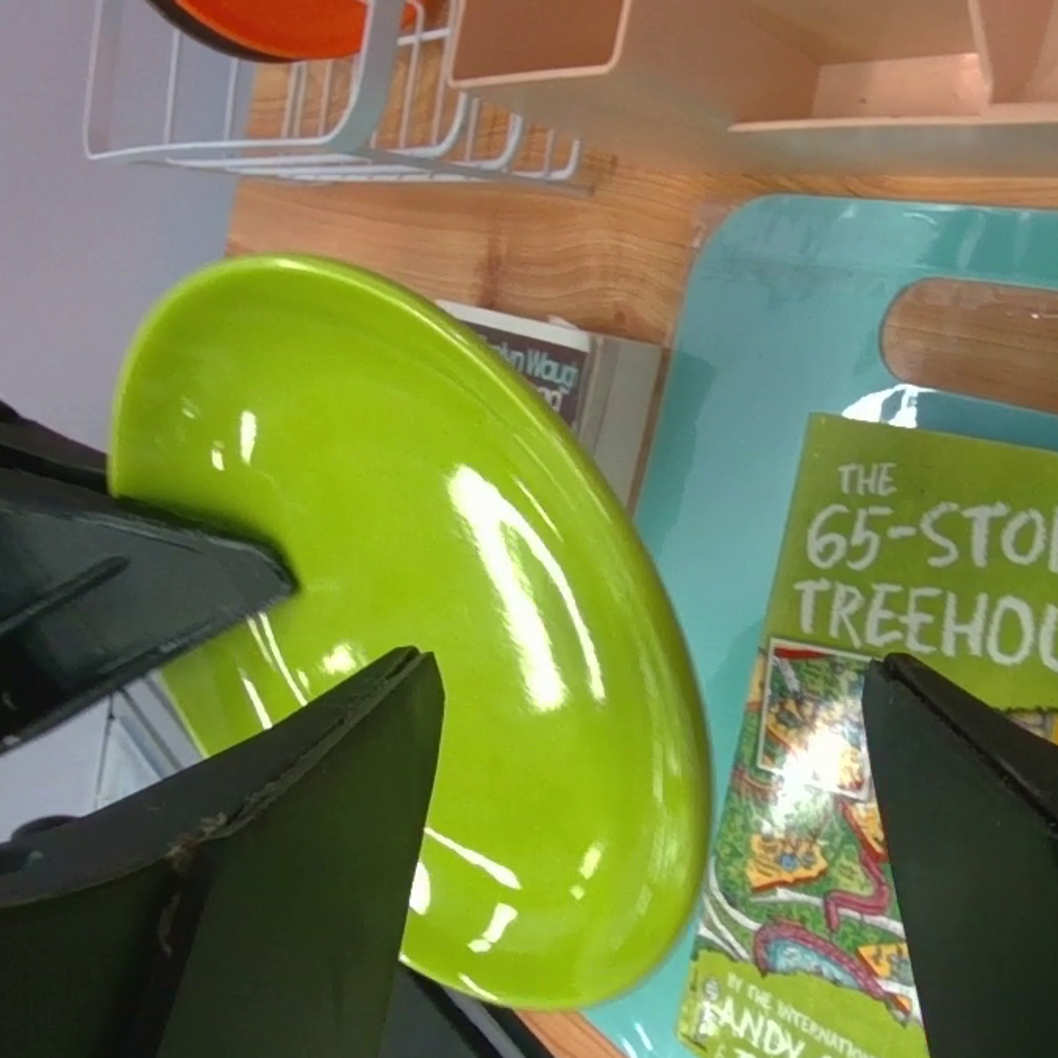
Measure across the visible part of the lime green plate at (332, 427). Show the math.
Real size ≈ 14.2 cm
Opposite edges: (141, 331), (690, 910)
Apparent size = √((690 - 141)² + (910 - 331)²) = 798 px
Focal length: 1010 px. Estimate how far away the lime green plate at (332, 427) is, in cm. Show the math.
Depth = focal length × real size / apparent size = 1010 × 14.2 / 798 = 18.0 cm
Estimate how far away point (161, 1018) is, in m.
0.069
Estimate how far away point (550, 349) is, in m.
0.372
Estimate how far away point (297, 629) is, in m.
0.217
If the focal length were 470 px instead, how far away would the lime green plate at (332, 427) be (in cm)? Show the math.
Depth = focal length × real size / apparent size = 470 × 14.2 / 798 = 8.4 cm
